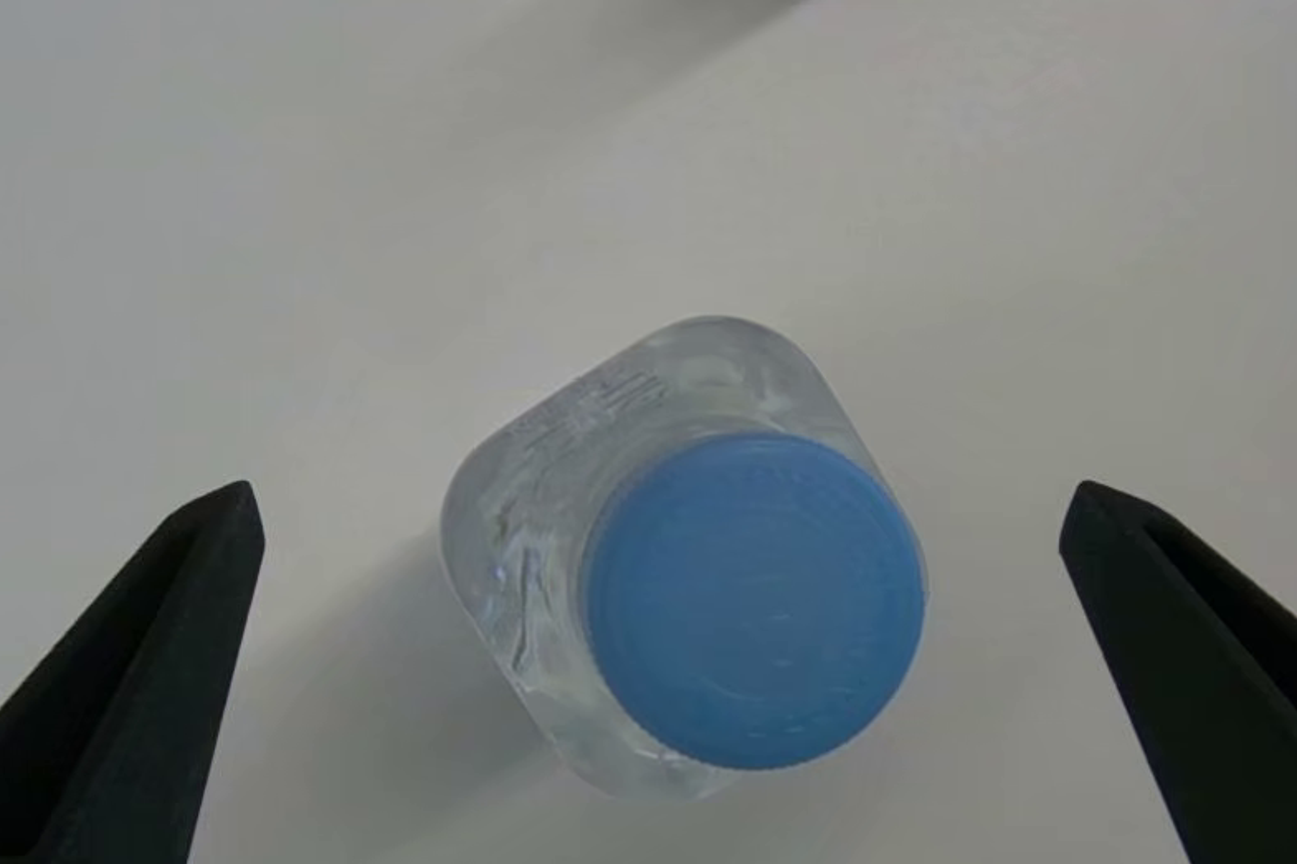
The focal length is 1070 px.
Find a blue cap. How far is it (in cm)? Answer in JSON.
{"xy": [752, 579], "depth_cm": 9.7}
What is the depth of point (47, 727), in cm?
8.5
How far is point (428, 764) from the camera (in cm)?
27.2
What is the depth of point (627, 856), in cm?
27.6
